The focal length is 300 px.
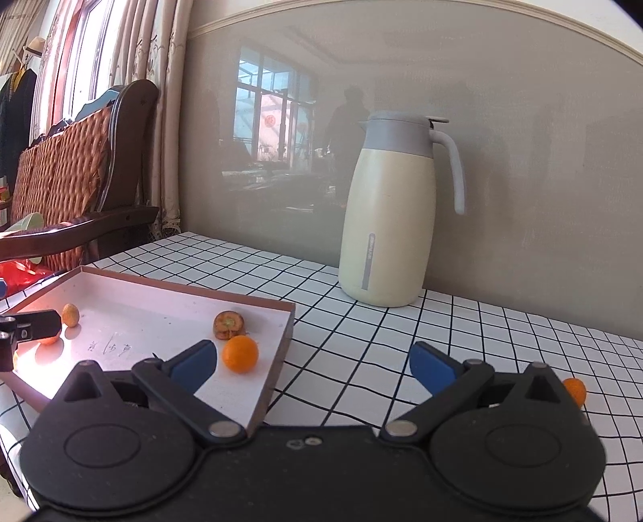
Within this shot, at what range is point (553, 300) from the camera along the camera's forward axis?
41.0 cm

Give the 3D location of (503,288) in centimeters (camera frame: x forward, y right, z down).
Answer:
(45.1, 32.9, 2.6)

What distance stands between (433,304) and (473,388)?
391 millimetres

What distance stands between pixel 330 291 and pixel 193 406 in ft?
1.305

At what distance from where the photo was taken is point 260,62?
0.522m

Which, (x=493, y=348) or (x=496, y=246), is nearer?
(x=493, y=348)

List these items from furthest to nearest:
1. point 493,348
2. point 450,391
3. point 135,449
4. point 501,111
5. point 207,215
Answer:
1. point 207,215
2. point 501,111
3. point 493,348
4. point 450,391
5. point 135,449

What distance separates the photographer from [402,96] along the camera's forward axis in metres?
0.437

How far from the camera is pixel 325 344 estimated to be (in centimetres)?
33.2

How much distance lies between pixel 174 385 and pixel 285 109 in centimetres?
58.5

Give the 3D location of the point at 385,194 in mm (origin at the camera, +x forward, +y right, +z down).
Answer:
(371, 91, -100)

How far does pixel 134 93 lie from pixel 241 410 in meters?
0.729

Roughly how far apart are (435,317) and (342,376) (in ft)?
0.632

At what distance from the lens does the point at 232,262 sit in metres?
0.534

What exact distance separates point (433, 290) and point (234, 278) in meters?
0.344

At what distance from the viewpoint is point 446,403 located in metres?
0.066

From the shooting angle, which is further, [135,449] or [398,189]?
[398,189]

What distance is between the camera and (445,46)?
0.369 m

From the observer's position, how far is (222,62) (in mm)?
557

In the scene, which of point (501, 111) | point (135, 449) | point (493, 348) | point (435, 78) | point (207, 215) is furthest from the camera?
point (207, 215)

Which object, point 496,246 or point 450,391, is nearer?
point 450,391

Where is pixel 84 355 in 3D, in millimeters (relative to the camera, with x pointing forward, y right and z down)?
(244, -248, 89)

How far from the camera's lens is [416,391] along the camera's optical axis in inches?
10.42
